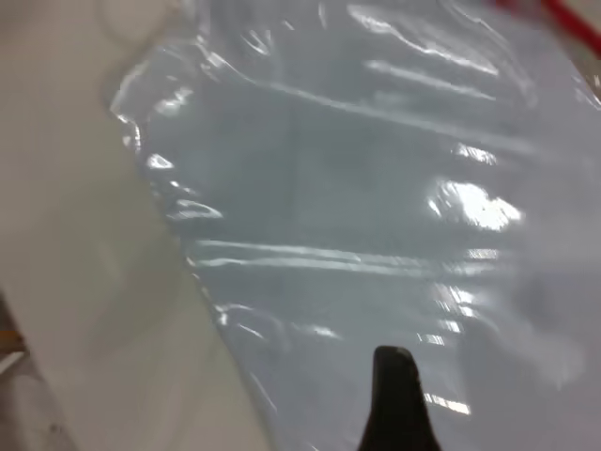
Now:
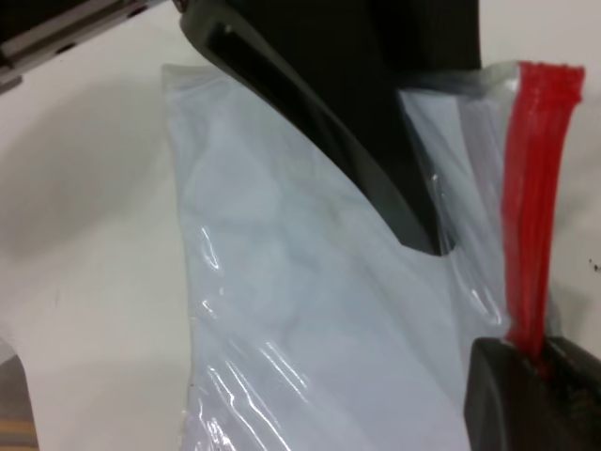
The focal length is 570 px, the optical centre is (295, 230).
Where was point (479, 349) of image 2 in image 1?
on the gripper
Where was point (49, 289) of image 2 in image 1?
out of view
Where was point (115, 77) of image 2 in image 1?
out of view
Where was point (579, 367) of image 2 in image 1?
on the gripper
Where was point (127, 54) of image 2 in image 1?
out of view
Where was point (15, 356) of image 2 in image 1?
out of view
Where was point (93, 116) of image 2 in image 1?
out of view
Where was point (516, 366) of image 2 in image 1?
on the gripper
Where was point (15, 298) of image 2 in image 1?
out of view
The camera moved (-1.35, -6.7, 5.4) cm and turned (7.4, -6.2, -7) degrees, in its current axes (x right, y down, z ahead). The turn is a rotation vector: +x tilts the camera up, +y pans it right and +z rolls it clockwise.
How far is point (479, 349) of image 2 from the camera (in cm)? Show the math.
Match in image 1: it moves with the camera, so can't triangulate
Depth ~ 12.0 cm
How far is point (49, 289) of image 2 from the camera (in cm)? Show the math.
Match in image 1: out of view, so can't triangulate
Depth ~ 37.3 cm
